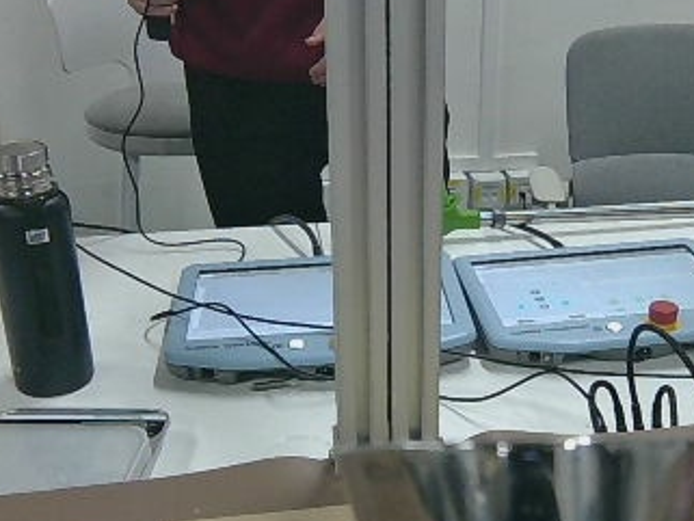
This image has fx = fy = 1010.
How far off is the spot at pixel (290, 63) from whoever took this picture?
151.4 centimetres
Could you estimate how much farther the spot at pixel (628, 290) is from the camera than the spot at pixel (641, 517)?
94.0 centimetres
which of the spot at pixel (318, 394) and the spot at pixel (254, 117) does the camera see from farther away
The spot at pixel (254, 117)
